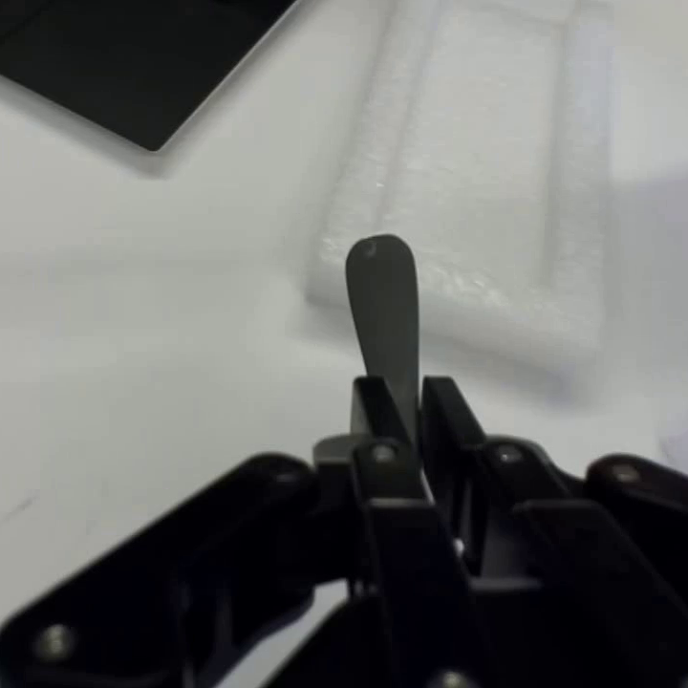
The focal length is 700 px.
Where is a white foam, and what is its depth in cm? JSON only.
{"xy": [488, 171], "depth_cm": 32.5}
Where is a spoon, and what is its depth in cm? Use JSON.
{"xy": [384, 295], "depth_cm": 19.0}
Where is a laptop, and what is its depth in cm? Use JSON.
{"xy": [136, 85], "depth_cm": 33.2}
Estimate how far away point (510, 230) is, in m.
0.303
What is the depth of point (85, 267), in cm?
28.7
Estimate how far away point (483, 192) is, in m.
0.315
